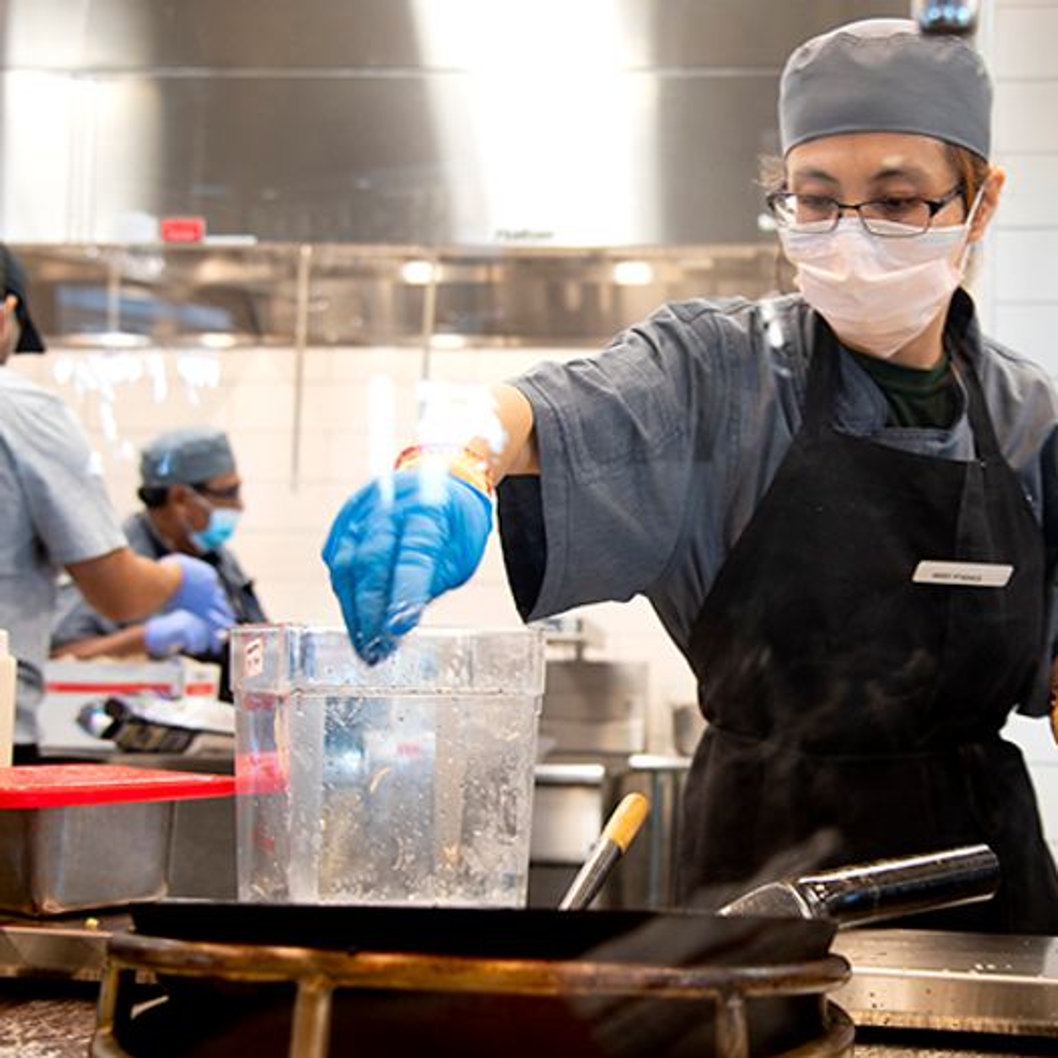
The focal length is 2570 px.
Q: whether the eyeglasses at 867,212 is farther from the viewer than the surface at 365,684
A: Yes.
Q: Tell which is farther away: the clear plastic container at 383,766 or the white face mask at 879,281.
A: The white face mask.
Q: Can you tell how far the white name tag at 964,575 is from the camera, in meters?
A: 2.09m.
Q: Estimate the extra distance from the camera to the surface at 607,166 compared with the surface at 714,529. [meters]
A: 0.61m.
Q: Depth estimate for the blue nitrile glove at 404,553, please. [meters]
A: 1.63m.
